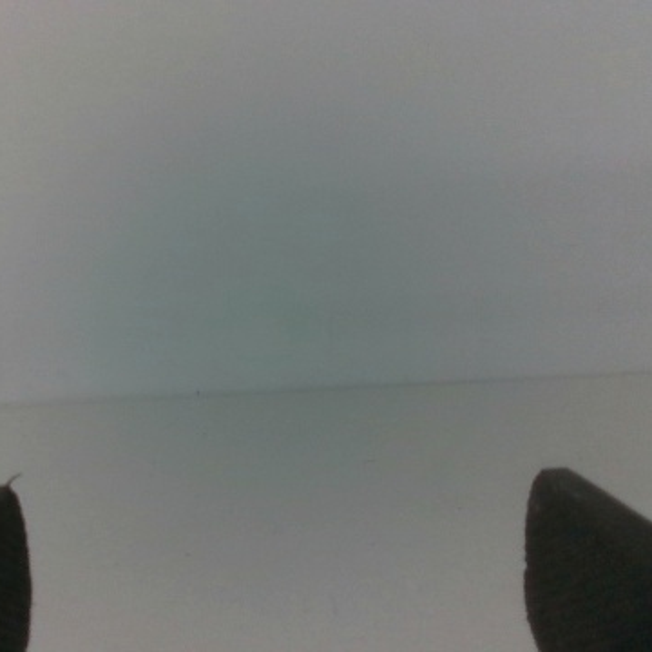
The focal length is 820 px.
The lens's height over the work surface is 28.2 centimeters.
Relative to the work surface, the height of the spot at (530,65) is 24.0 centimeters.
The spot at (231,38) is 27.0 centimeters above the work surface.
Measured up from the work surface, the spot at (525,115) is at 20.6 centimeters.
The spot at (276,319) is 6.0 centimeters above the work surface.
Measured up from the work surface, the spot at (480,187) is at 15.5 centimeters.
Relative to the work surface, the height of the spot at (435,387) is 0.0 centimeters.
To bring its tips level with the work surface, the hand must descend 21.3 centimeters.
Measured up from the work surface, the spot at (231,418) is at 0.0 centimeters.
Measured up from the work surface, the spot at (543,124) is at 19.9 centimeters.
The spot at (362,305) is 6.7 centimeters above the work surface.
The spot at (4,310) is 8.0 centimeters above the work surface.
